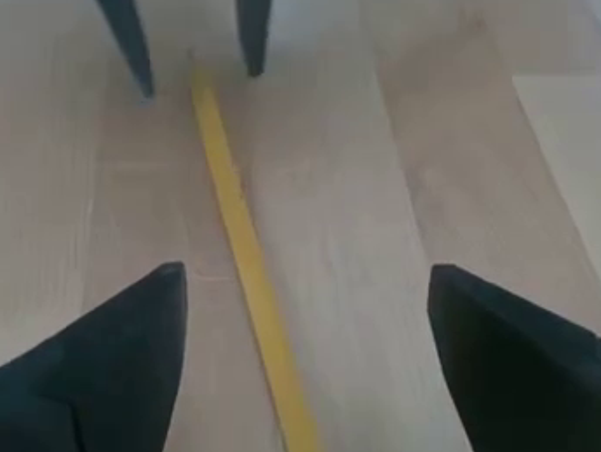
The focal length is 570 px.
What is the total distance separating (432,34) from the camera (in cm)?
21.1

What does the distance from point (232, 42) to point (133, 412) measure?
0.498ft

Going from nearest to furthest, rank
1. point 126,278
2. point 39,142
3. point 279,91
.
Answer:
point 126,278
point 39,142
point 279,91

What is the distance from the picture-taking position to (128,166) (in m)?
0.16

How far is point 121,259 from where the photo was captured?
0.15 metres

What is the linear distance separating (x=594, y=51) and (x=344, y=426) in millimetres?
170

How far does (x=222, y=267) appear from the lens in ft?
0.49

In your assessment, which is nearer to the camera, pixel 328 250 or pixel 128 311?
pixel 128 311

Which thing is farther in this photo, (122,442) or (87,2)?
(87,2)

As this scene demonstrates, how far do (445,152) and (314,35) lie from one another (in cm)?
6.5

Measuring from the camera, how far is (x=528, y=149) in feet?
0.61

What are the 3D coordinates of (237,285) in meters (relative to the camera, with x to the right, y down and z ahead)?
(-0.017, 0.015, 0.148)

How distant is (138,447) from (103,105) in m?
0.13

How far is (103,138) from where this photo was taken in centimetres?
16.9

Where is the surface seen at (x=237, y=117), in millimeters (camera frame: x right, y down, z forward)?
(-20, -34, 179)

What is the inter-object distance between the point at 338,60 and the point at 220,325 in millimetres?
106

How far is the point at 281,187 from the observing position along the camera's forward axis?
0.545 ft

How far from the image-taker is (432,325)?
0.358 ft

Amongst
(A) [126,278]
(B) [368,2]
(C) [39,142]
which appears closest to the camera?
(A) [126,278]

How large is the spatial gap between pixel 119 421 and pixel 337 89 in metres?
0.14

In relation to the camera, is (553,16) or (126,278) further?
(553,16)

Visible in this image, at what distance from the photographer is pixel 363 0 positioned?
217mm

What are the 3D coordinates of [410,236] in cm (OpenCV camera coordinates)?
(3.0, 0.3, 16.2)
